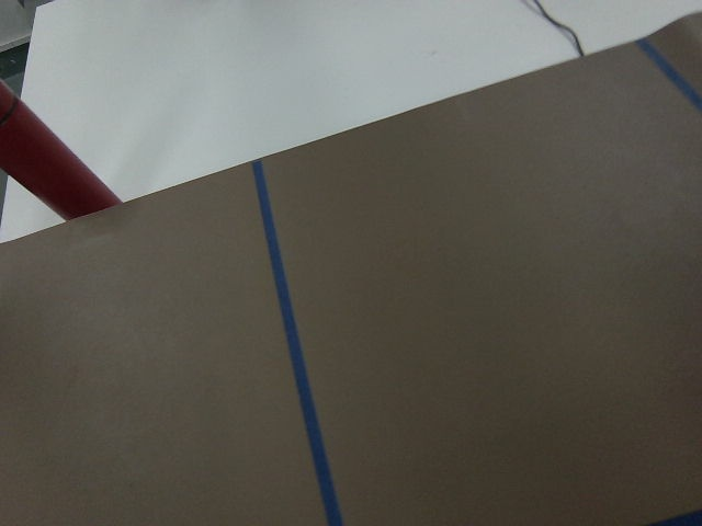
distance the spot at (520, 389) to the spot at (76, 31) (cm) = 86.7
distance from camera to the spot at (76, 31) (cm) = 81.8
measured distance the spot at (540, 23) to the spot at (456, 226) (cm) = 30.3
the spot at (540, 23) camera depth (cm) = 54.8
